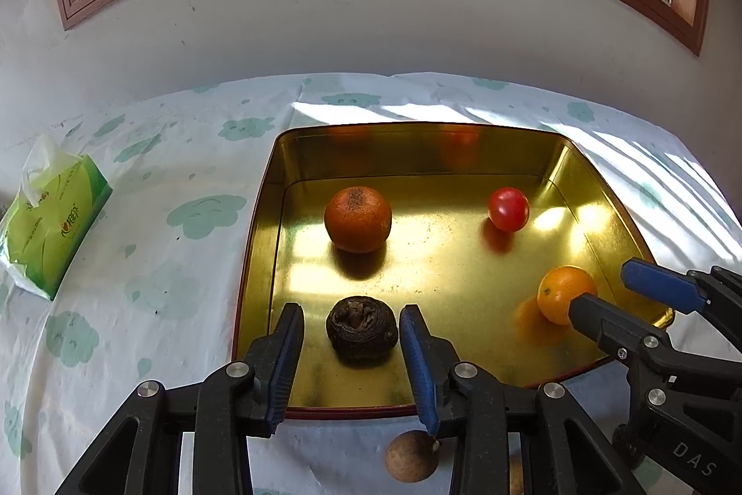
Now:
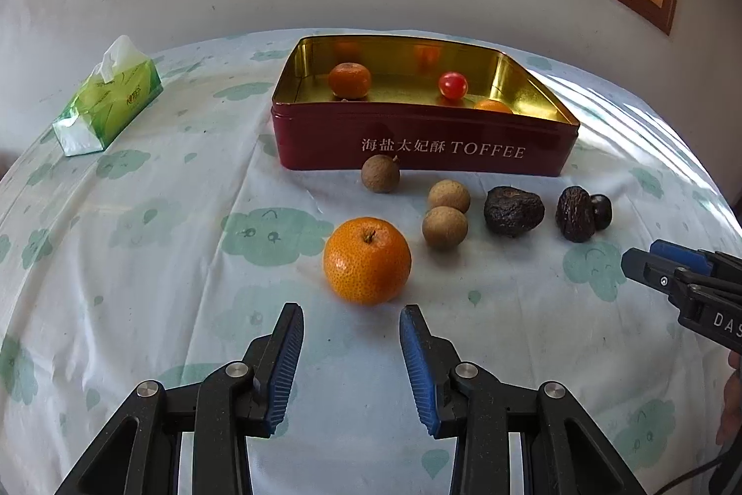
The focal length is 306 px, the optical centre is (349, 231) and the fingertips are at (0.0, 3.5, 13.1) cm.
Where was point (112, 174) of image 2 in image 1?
[64, 354]
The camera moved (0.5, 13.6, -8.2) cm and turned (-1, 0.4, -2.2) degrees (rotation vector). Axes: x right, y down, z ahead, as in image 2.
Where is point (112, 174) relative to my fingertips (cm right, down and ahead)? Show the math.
Match in image 1: (64, 354)
Lens distortion: too large to triangulate
Depth: about 21.8 cm
Right of the camera: about -22.2 cm
Down from the camera: about -5.3 cm
From the fingertips = (right, down, depth) - fingertips = (-22.2, -5.3, 21.8) - (0.0, 3.5, 13.1) = (-22.2, -8.8, 8.7) cm
Between the fingers? no
